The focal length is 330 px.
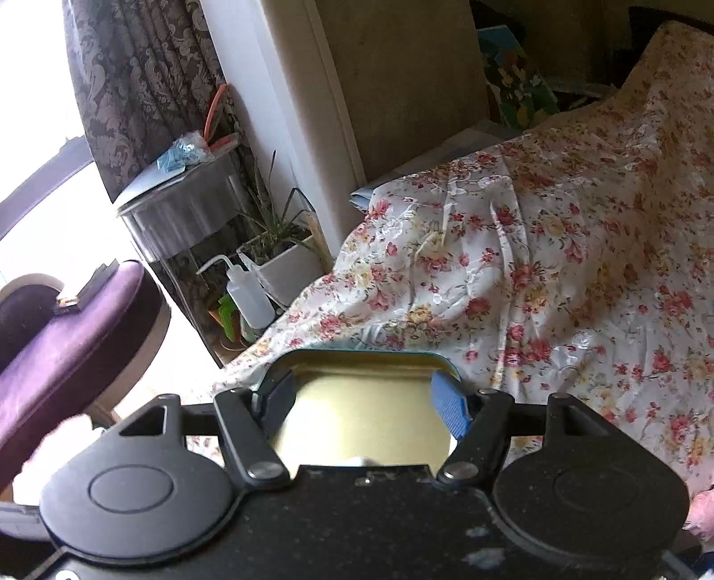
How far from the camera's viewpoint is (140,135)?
67.5 centimetres

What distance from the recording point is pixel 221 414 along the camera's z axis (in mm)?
76

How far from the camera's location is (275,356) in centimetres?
36.8

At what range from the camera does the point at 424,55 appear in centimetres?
42.6

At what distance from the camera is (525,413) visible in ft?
0.271

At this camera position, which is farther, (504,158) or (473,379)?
(504,158)

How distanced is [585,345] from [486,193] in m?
0.191

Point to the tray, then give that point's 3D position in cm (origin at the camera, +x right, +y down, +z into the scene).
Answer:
(357, 355), at (-0.9, 6.2, 33.1)

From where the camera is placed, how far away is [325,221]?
0.494 m

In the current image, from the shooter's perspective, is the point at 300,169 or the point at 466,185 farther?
the point at 300,169

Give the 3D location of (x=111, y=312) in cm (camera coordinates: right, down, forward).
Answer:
(-57.9, 4.5, 59.5)

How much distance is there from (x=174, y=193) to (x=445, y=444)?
64.1 cm

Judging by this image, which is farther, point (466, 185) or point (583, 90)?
point (583, 90)

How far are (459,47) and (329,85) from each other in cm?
28.4

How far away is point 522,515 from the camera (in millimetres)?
41

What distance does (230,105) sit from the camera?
2.203 feet

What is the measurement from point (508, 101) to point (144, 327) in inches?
38.13

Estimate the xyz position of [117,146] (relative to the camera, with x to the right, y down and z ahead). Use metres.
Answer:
(-0.660, -0.389, 0.633)
